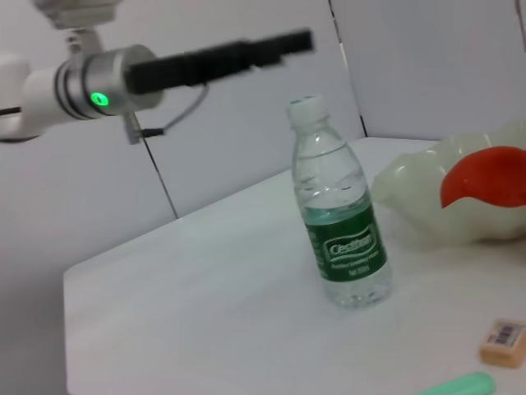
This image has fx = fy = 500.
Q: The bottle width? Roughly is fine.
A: 6 centimetres
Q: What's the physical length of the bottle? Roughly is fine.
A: 18 centimetres
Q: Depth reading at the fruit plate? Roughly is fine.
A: 55 centimetres
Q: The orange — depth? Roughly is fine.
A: 44 centimetres
